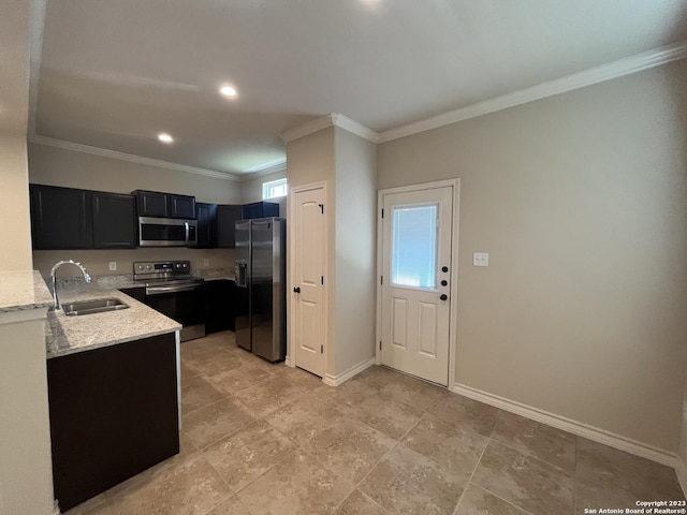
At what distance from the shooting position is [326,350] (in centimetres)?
300

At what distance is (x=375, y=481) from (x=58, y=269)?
178 inches

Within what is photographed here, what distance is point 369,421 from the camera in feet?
7.72

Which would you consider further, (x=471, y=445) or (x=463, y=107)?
(x=463, y=107)

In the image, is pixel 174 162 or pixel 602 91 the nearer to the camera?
pixel 602 91

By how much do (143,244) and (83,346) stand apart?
2.89 m

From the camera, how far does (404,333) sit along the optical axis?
10.5 feet

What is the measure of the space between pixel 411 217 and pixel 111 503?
10.3 feet

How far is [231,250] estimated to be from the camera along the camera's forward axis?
17.5 feet

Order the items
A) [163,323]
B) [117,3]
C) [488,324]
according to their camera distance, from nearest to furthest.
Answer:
[117,3]
[163,323]
[488,324]

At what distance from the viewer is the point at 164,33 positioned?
1.71 metres

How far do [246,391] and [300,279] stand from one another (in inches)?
49.4

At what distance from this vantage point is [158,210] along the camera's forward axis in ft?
13.5

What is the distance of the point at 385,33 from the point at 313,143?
143cm

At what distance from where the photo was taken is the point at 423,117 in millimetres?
2826

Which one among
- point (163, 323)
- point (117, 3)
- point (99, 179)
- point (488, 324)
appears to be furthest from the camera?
point (99, 179)

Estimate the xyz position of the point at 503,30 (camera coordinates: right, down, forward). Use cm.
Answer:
(96, -136, 169)

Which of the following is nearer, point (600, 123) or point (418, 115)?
point (600, 123)

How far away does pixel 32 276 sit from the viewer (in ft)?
7.39

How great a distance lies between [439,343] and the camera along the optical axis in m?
2.91

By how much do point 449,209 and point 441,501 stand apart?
2264 mm

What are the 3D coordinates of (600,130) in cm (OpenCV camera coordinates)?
(189, -94, 207)

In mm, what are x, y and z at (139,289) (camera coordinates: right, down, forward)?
(-2725, 422, 3754)
